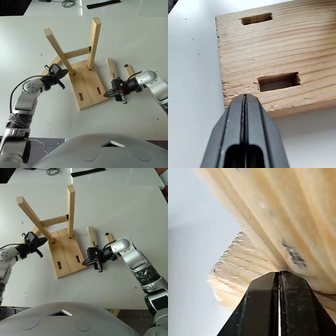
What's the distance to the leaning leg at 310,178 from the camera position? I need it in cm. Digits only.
5.3
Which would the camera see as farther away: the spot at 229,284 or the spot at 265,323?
spot at 229,284
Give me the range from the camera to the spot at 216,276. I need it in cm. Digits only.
11.7
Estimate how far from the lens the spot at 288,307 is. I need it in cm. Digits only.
7.1
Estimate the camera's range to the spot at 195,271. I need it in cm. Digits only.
14.3
